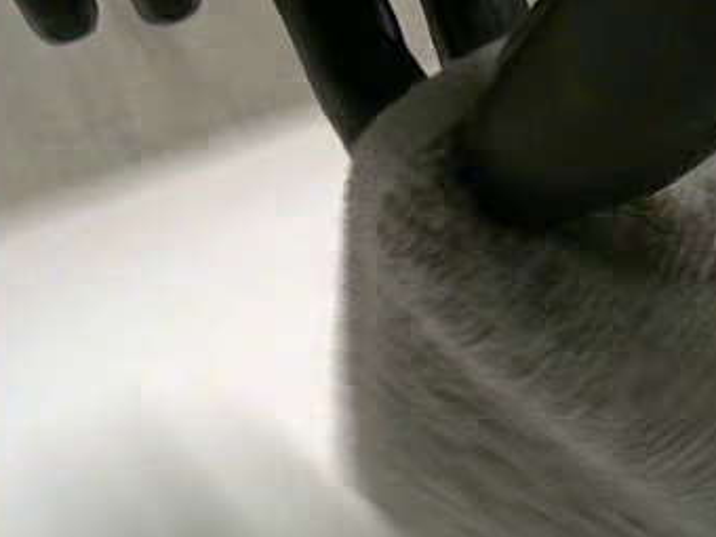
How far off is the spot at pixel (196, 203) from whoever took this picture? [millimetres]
approx. 592 millimetres

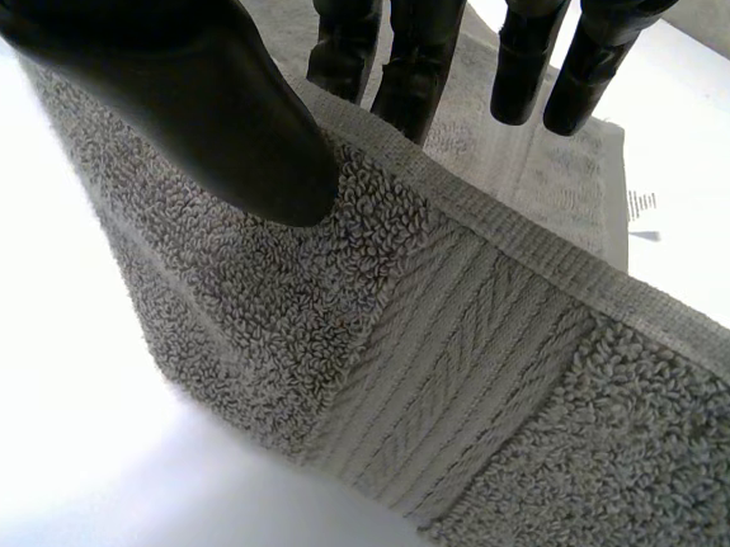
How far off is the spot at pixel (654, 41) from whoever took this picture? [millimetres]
approx. 551 millimetres

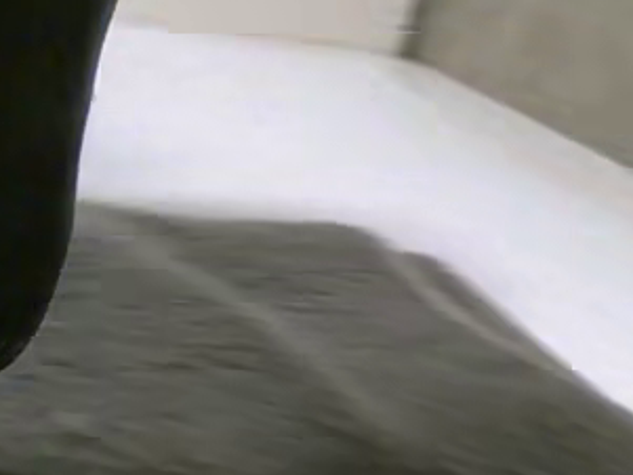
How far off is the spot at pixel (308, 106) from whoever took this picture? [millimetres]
approx. 672 millimetres

